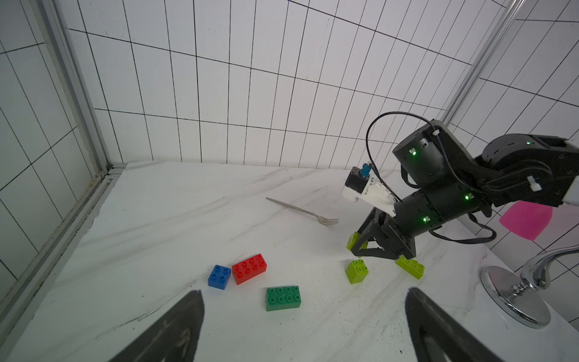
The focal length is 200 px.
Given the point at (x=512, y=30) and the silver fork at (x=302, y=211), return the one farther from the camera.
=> The point at (x=512, y=30) sits farther back.
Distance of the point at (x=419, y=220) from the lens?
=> Depth: 297 mm.
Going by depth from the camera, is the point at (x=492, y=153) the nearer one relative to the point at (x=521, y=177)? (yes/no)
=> No
